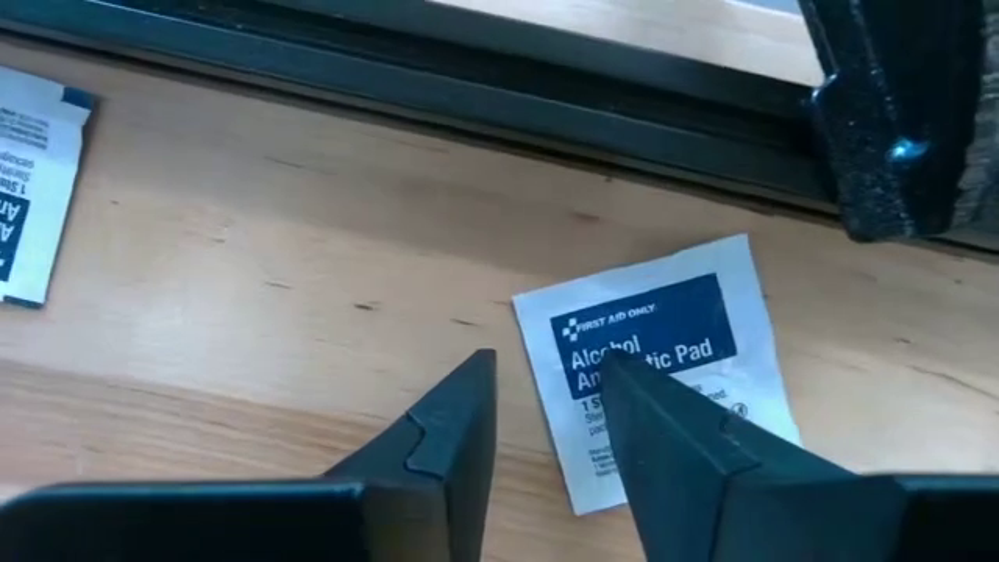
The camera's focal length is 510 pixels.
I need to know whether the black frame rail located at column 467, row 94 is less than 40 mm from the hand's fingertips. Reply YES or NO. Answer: NO
